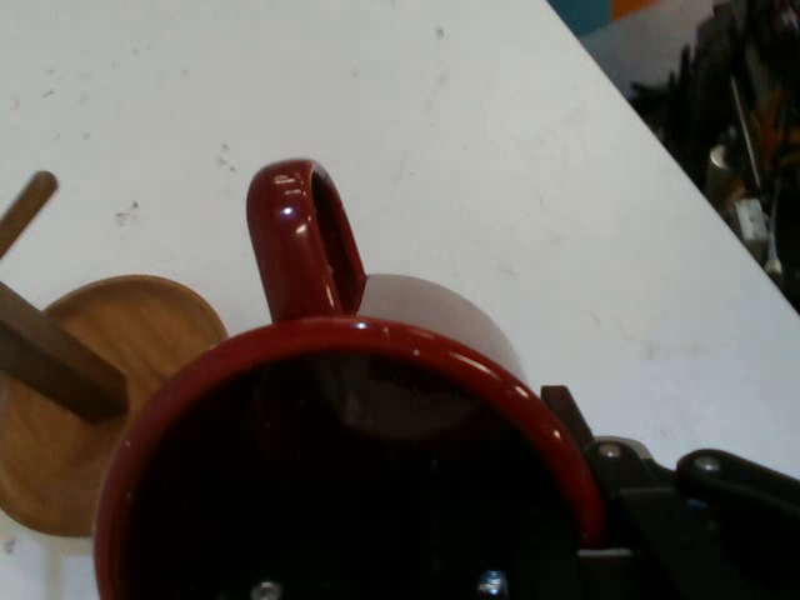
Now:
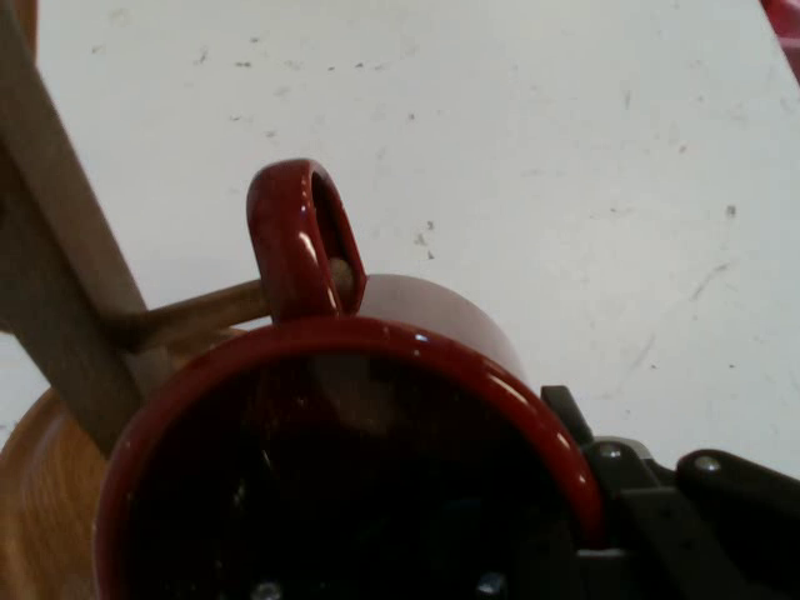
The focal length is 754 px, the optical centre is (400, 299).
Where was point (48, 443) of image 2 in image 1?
[0, 404]
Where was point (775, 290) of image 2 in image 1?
[482, 75]
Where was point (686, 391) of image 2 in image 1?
[434, 176]
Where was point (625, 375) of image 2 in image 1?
[389, 184]
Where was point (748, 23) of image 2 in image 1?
out of view
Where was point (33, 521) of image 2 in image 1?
[9, 454]
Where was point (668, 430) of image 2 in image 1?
[426, 207]
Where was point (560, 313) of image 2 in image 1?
[333, 162]
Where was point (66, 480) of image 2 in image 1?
[21, 421]
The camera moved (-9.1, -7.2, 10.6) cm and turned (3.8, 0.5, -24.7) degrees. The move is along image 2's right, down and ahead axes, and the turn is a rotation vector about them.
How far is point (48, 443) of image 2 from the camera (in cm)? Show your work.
In image 1: (0, 404)
Lens distortion: small
With the camera's turn undone = (0, 404) rotated by (-3.8, -0.5, 24.7) degrees = (-28, 274)
Disparity in y = 274 − 443 = -169 px
Pixels from centre = 274 − 299 = -25 px
Depth = (focal length × move down − pixels from centre × move ahead) ÷ disparity = (754 × (-7.2) − (-25) × 10.6) ÷ (-169) = (-5428.8 − (-265)) ÷ (-169) = -5163.8 ÷ (-169) = 30.6 cm
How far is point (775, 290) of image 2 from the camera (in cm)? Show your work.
In image 1: (482, 75)
Lens distortion: small
With the camera's turn undone = (482, 75) rotated by (-3.8, -0.5, 24.7) degrees = (548, 179)
Disparity in x = 548 − 775 = -227 px
Pixels from centre = 548 − 400 = 148 px
Depth = (focal length × move right − pixels from centre × move ahead) ÷ disparity = (754 × (-9.1) − 148 × 10.6) ÷ (-227) = (-6861.4 − 1568.8) ÷ (-227) = -8430.2 ÷ (-227) = 37.1 cm
